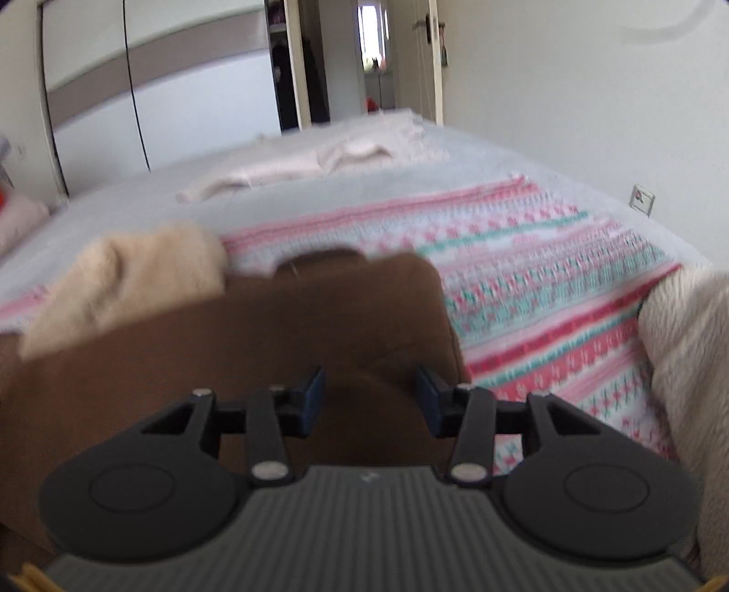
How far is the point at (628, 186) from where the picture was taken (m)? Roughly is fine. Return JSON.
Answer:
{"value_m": 0.8}
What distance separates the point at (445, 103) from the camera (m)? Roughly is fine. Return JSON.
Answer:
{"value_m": 1.7}
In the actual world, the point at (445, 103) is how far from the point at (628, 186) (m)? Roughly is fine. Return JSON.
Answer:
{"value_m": 1.2}
